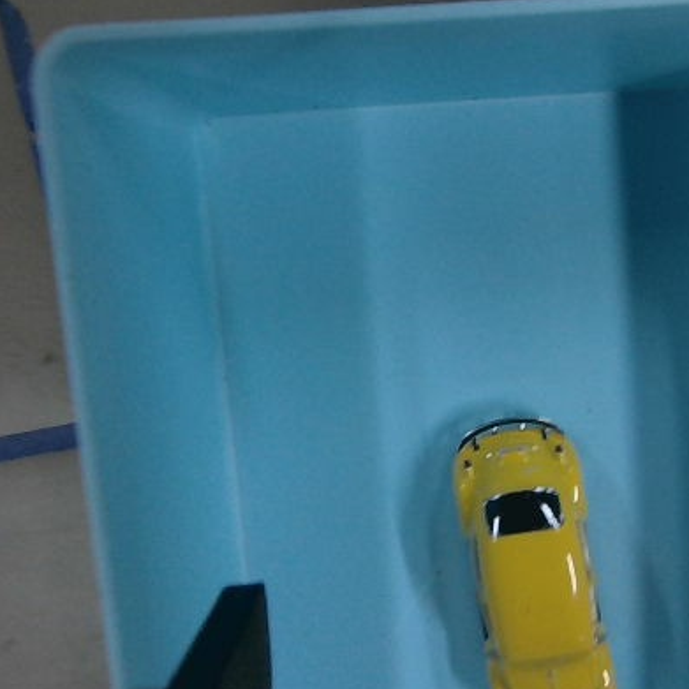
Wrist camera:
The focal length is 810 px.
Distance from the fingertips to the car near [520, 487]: 12.6 cm.
